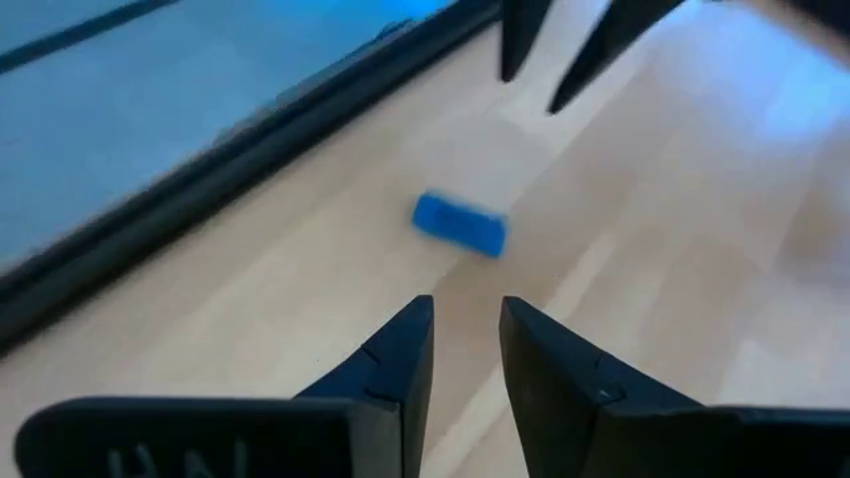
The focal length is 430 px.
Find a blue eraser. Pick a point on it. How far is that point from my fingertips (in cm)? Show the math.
Where the fingertips would meet: at (468, 317), depth ≈ 11.0 cm
Blue eraser: at (456, 221), depth ≈ 22.3 cm
Ahead = object depth - fingertip depth = 22.3 - 11.0 = 11.3 cm
Right of the fingertips ≈ 0.4 cm
Down from the fingertips ≈ -3.0 cm
Distance = √(ahead² + right² + down²) = √(11.3² + 0.4² + (-3.0)²) = 11.7 cm
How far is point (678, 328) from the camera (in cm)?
22.6
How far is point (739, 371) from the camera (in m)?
0.22
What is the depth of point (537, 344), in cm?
7.8
